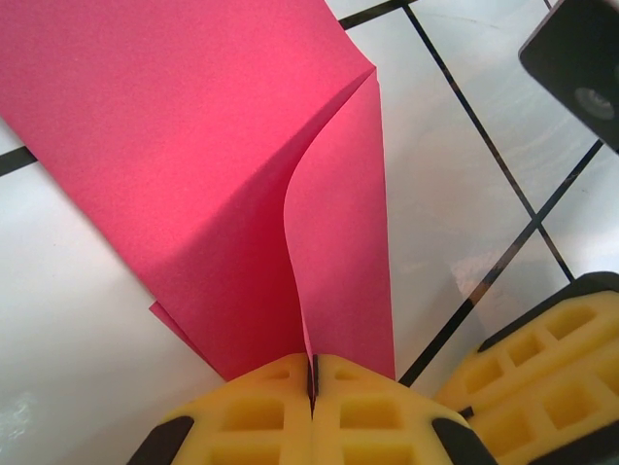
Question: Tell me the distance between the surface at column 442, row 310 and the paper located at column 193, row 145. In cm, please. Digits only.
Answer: 8.9

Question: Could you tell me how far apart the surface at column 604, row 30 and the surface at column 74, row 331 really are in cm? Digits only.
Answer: 12.1

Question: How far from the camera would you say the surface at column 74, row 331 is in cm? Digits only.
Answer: 7.7

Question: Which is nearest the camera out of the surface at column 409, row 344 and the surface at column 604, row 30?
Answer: surface at column 604, row 30

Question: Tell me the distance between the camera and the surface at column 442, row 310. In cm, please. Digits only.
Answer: 12.2

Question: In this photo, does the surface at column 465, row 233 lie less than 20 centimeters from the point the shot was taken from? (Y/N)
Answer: Y

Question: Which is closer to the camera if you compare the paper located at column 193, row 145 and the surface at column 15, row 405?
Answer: surface at column 15, row 405

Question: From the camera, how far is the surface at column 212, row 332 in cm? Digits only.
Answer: 8.8

